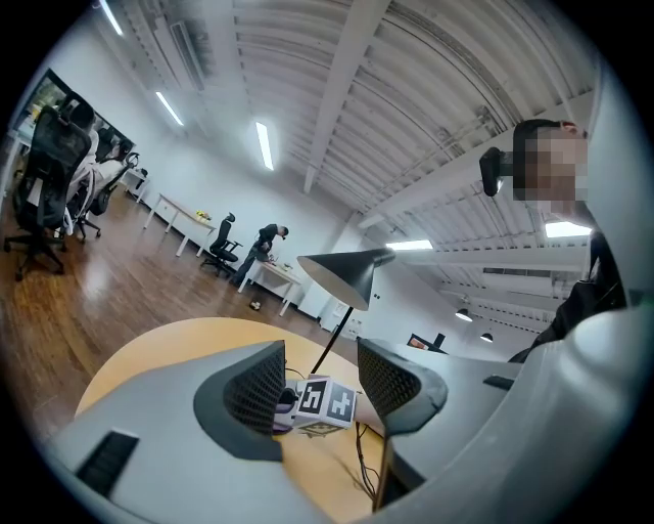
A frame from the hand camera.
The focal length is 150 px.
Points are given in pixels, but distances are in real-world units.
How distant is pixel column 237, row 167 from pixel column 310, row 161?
around 2.18 m
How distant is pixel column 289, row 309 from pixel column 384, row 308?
around 2.67 m
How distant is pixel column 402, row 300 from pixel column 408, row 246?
around 2.30 m
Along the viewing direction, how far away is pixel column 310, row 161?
around 2.42 m
